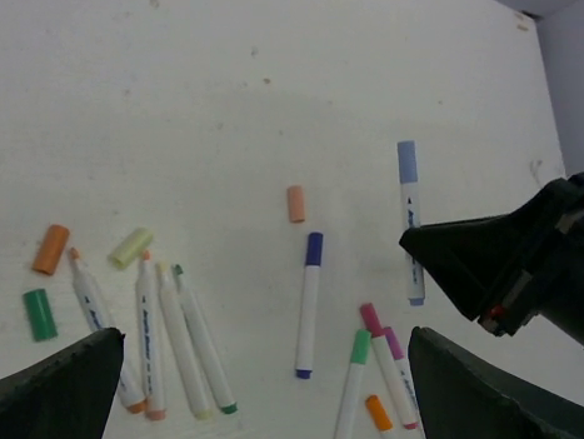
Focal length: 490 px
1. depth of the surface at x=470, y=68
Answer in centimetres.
Approximately 64.3cm.
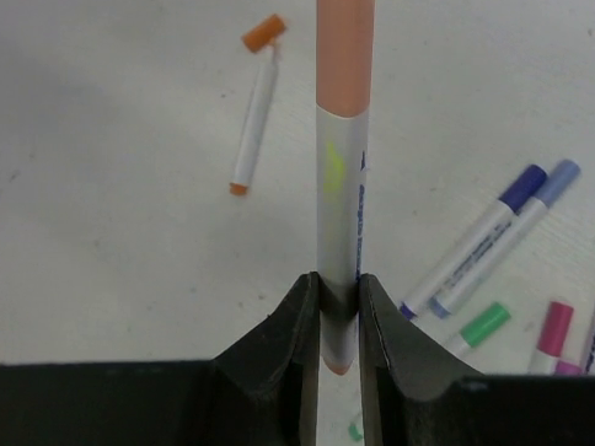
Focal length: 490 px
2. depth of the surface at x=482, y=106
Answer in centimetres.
Approximately 29.5cm.
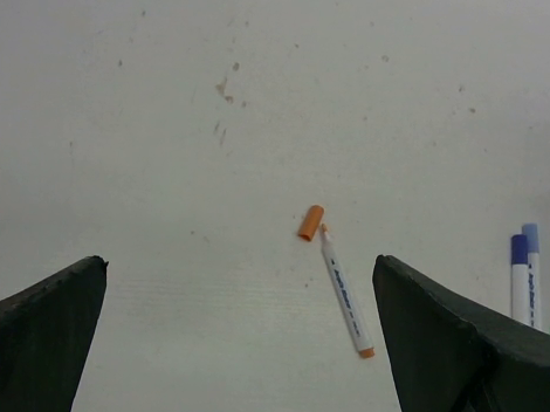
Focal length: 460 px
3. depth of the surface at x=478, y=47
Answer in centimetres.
Approximately 51.9cm.
